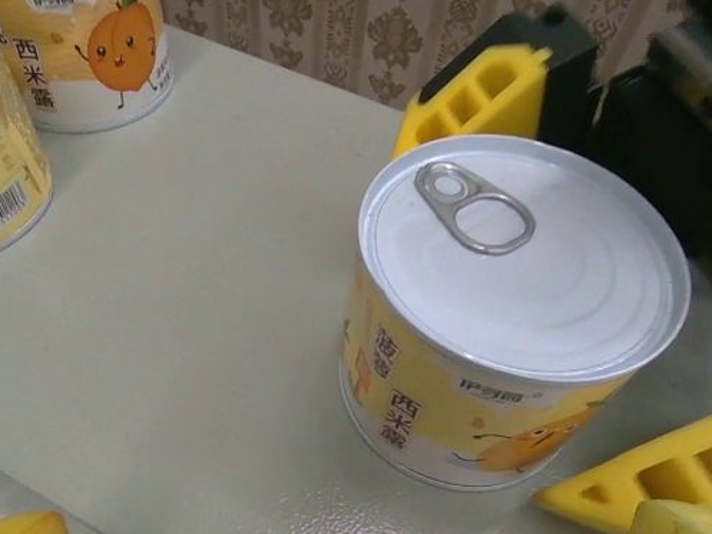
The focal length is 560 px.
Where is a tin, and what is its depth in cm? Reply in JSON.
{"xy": [520, 282], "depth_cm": 12.0}
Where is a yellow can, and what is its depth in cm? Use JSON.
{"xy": [83, 46], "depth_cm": 20.2}
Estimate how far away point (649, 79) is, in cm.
16.2
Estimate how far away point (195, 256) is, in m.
0.197
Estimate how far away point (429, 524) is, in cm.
15.0
